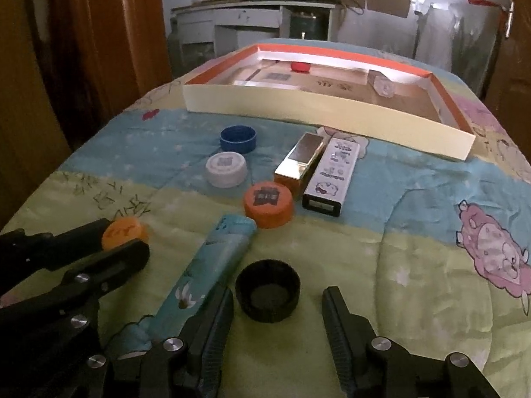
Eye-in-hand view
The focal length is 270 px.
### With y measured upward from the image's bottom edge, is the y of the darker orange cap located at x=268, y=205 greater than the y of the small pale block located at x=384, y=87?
No

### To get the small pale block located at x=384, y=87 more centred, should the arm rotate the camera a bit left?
No

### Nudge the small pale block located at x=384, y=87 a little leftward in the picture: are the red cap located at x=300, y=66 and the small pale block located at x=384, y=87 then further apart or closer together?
Closer together

